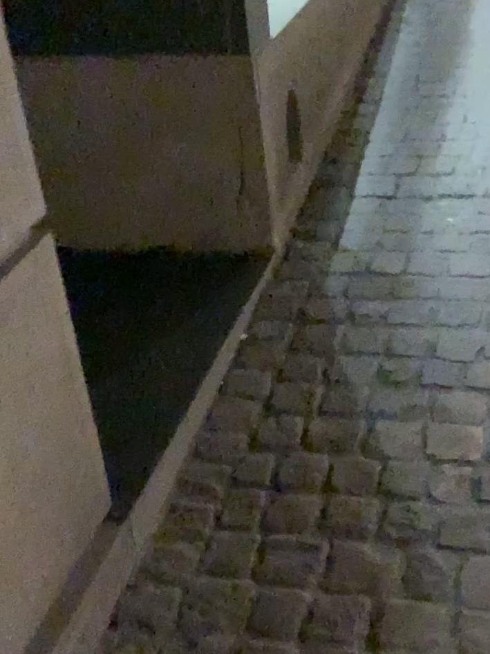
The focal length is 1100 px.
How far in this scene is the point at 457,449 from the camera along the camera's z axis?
1.93 m

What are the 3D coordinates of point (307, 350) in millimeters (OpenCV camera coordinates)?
(129, 49, 2297)

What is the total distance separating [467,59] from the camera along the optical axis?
366 cm

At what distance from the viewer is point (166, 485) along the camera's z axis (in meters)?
1.90

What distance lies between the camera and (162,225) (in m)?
2.63

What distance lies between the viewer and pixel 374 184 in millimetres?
2964

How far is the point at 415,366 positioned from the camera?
86.0 inches

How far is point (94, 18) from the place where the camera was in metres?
2.48

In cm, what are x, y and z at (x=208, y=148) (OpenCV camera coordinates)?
(-8, -40, 252)

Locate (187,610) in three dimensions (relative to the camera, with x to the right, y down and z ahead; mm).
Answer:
(-89, 433, 1671)

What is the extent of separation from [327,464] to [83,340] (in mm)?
638

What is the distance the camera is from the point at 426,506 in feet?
5.94

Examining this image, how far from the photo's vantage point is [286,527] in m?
1.81
